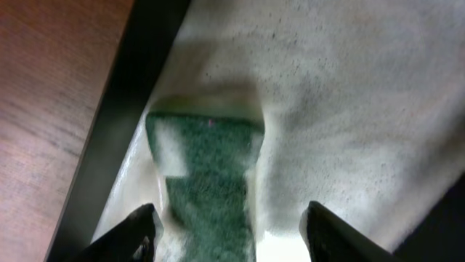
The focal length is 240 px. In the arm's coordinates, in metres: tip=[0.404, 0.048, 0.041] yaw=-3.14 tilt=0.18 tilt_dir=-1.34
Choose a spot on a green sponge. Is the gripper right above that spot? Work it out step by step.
Green sponge: pixel (207, 193)
Going straight down, the gripper lands at: (232, 192)
Gap right in the picture ≈ -0.011 m
Gap up in the picture ≈ 0.000 m
Picture right, in the arm's axes = (cos(yaw), sin(yaw)) = (cos(-3.14), sin(-3.14)) = (-1.000, -0.002)
Picture up, in the arm's axes = (-sin(yaw), cos(yaw)) = (0.002, -1.000)
Move = gap right × picture right + gap up × picture up = -0.011 × (-1.000, -0.002) + 0.000 × (0.002, -1.000) = (0.011, 0.000) m
Goal = tip + move = (0.404, 0.048) + (0.011, 0.000) = (0.415, 0.048) m
Distance to move = √(0.011² + 0.000²) = 0.011 m
Lined up (within 0.02 m)? 0.011 < 0.02, so yes
